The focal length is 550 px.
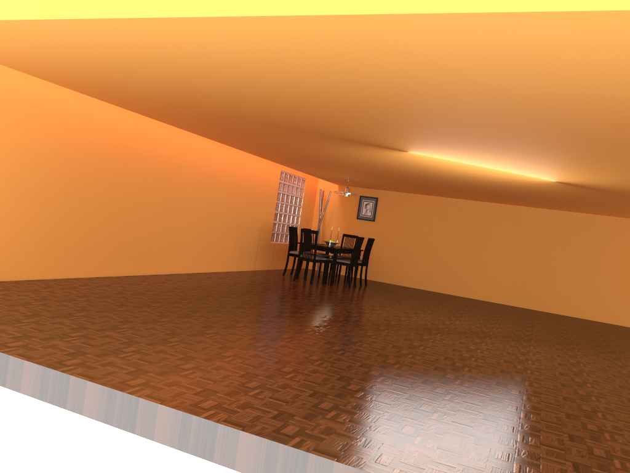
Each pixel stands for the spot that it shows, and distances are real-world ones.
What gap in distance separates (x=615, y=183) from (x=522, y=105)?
2.90 m

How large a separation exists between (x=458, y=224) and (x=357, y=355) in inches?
250

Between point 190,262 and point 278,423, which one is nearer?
point 278,423

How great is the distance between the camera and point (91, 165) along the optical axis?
5491 millimetres

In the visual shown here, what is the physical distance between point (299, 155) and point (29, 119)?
122 inches

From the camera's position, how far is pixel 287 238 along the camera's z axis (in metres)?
9.93

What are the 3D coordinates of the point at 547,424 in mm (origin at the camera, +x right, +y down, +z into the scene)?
(1253, 1014, 2943)

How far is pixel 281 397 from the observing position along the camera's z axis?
2.74 metres

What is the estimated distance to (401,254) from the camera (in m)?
10.1

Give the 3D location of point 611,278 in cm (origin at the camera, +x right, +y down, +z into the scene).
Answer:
(478, 68, 879)

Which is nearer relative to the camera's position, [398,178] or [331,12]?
[331,12]

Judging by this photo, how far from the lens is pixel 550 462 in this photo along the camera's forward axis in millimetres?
2405

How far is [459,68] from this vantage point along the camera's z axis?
8.48 feet

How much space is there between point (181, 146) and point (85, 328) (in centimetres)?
365

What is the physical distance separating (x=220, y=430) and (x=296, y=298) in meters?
4.12

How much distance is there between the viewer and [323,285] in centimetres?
822

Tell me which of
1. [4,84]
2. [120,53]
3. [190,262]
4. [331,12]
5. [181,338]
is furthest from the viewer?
[190,262]

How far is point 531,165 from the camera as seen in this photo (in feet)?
16.6

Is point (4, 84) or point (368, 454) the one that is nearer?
point (368, 454)

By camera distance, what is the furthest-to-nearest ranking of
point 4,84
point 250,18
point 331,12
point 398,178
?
point 398,178 → point 4,84 → point 250,18 → point 331,12

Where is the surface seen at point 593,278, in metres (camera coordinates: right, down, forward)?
(4.54, 0.69, 8.89)

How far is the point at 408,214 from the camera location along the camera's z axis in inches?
398

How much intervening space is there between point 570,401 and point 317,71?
2.60m
